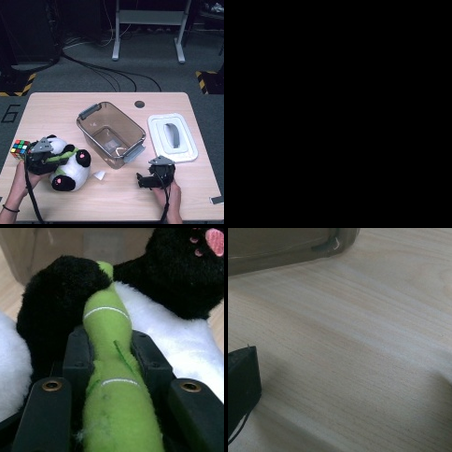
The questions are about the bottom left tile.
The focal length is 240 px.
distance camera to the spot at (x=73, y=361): 8.2cm.
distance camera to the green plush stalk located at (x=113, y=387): 7.4cm.
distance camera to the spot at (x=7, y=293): 24.1cm.
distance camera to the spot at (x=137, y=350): 9.5cm.
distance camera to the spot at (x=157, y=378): 8.3cm.
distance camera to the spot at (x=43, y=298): 12.7cm.
